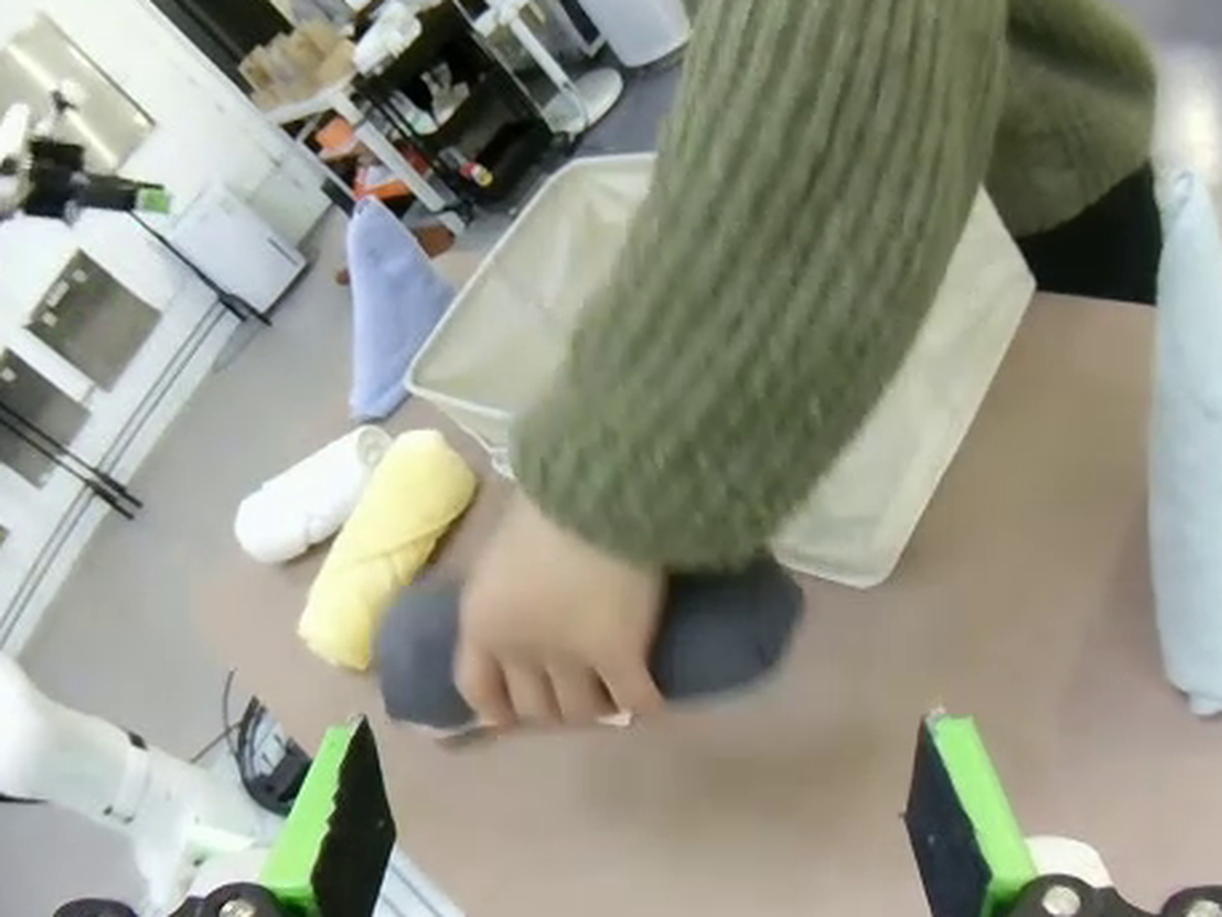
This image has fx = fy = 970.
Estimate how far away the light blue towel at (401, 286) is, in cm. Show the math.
Actual size ≈ 20.8 cm
Endpoints: (400, 222), (403, 401)
Apparent size = √((403 - 400)² + (401 - 222)²) = 179 px
Depth = focal length × actual size / apparent size = 970 × 20.8 / 179 = 112.7 cm
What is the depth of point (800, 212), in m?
0.312
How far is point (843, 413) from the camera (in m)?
0.341
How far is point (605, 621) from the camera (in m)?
0.385
